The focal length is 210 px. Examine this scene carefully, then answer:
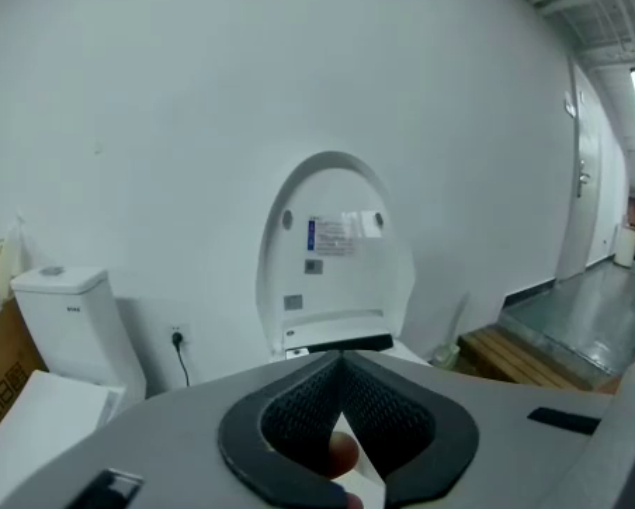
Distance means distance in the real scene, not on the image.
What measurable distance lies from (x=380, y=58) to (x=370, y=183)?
17.36 inches

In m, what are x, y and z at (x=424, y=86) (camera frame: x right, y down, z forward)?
(0.369, -0.591, 0.570)

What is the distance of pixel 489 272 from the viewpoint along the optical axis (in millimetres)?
874

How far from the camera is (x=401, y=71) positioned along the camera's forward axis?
1.775ft

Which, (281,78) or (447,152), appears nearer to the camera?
(281,78)

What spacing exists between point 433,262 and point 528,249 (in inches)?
32.02

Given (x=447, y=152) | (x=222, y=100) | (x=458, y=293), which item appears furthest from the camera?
(x=458, y=293)

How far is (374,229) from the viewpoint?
58.5cm

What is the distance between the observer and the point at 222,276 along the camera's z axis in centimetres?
62.7

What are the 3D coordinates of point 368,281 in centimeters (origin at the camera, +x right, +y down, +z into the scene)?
(14.8, 8.0, 59.9)

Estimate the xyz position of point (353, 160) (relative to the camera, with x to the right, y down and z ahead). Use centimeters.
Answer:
(9.6, -25.7, 54.6)

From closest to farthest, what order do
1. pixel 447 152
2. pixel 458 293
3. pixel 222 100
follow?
pixel 222 100 < pixel 447 152 < pixel 458 293

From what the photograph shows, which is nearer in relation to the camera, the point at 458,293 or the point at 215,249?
the point at 215,249

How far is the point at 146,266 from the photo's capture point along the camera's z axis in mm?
569

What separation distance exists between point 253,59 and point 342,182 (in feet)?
1.456

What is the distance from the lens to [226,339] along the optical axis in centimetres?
69.2

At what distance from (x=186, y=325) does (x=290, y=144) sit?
26.25 inches

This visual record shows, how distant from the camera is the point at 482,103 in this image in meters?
0.624

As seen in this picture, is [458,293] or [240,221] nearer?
[240,221]

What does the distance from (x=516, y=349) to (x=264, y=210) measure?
1.348 meters

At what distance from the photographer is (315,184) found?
54.6 centimetres

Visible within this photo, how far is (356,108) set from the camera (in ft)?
1.832

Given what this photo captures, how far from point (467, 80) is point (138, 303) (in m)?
1.466
